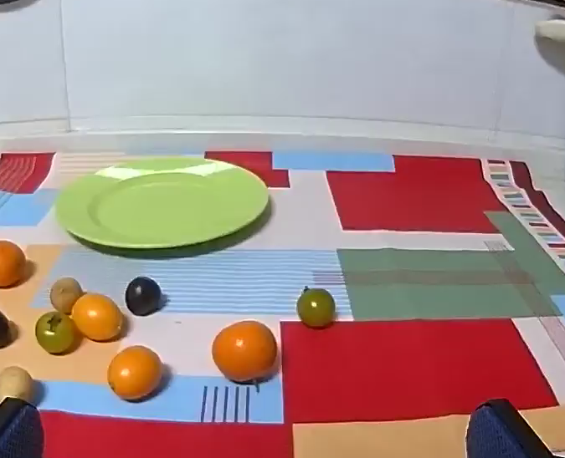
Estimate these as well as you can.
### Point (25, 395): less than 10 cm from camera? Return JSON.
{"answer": false}

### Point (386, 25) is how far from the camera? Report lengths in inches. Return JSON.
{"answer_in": 23.6}

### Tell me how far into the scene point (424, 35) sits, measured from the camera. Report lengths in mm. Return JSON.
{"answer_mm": 605}

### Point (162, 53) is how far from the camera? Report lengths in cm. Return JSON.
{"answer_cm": 60.6}

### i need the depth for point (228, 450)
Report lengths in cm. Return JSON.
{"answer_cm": 26.4}

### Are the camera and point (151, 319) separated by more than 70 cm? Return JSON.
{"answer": false}

